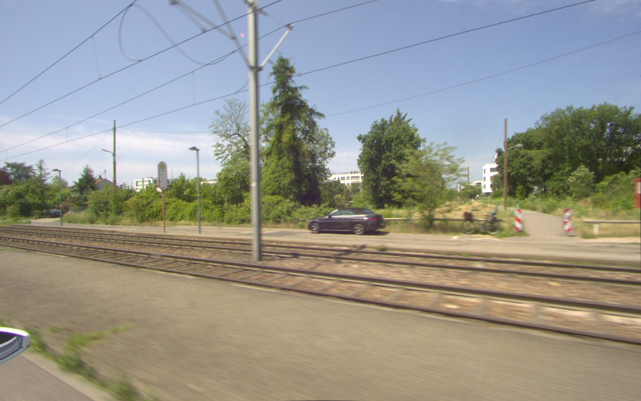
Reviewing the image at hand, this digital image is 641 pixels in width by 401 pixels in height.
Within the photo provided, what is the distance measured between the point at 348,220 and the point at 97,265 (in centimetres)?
1224

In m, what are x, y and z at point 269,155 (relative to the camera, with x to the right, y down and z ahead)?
(-5.49, -5.31, 35.32)

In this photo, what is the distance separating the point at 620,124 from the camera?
151 feet

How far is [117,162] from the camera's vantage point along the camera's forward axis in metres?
39.0

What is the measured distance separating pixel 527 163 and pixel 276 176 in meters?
56.6

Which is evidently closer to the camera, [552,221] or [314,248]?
[314,248]

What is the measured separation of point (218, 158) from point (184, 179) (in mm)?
27658

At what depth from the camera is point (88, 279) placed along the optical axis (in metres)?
6.55

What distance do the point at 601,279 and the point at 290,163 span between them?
28.8m

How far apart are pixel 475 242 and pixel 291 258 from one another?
8.07 metres

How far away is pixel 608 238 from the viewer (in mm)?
14366

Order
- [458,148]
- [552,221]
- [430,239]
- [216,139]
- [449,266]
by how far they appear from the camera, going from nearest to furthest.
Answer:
[449,266] → [430,239] → [458,148] → [552,221] → [216,139]

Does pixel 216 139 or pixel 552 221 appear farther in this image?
pixel 216 139

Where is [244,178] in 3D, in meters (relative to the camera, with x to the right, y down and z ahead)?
(-8.49, -3.02, 36.66)

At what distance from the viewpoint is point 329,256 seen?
35.1 ft

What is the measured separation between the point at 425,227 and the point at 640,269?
1094 cm

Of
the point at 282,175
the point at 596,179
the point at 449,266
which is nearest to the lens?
the point at 449,266

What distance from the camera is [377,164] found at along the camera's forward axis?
5190 cm

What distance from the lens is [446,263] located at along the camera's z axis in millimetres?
9019

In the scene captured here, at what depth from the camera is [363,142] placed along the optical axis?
52.6 meters

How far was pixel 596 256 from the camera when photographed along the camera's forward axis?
8.64 m

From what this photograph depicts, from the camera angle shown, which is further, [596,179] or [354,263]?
[596,179]

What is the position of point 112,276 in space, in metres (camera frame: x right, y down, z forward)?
(-4.30, 1.37, 6.75)
